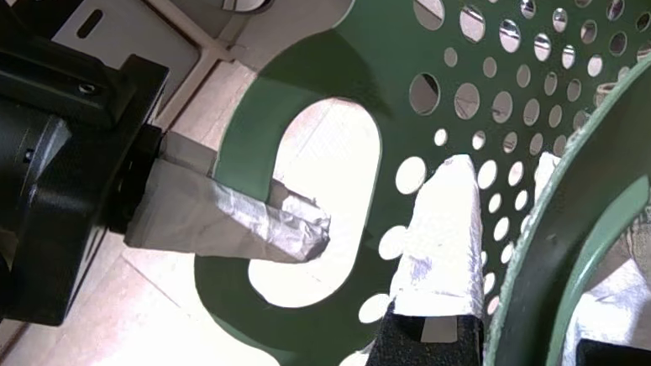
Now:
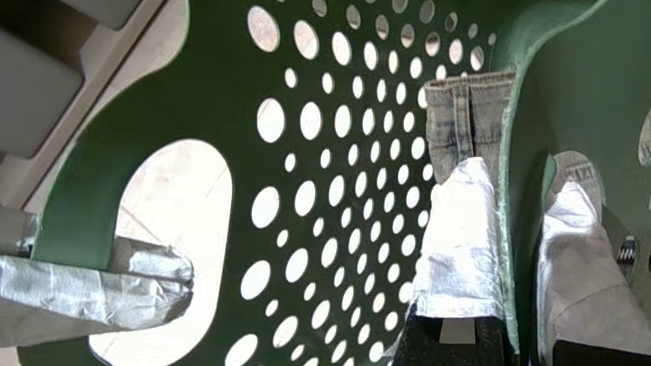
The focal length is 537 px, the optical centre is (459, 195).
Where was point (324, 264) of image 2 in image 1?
hidden
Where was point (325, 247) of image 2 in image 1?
hidden
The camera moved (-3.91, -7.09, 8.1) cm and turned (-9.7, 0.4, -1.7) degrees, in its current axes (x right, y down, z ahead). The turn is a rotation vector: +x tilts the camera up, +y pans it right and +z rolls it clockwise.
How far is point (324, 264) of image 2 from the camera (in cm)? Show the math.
In image 1: hidden, so can't triangulate
Depth ≈ 24.4 cm
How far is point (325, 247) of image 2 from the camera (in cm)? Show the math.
In image 1: hidden, so can't triangulate
Depth ≈ 24.2 cm
